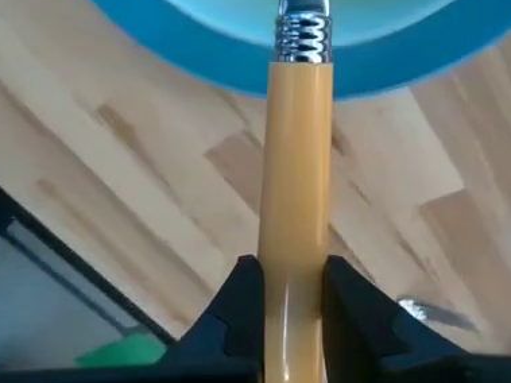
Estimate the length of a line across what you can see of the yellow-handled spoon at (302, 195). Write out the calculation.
True size ~ 1.5 cm
Edges: (262, 194), (328, 197)
Apparent size = sqrt((328 - 262)**2 + (197 - 194)**2) = 66 px
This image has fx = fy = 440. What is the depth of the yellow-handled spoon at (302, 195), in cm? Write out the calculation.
Depth = focal length * true size / apparent size = 440 * 1.5 / 66 = 10.0 cm
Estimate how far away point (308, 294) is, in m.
0.10
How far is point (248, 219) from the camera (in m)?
0.32
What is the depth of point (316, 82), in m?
0.09
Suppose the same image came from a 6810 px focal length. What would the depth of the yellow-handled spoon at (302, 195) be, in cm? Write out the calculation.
Depth = focal length * true size / apparent size = 6810 * 1.5 / 66 = 154.8 cm
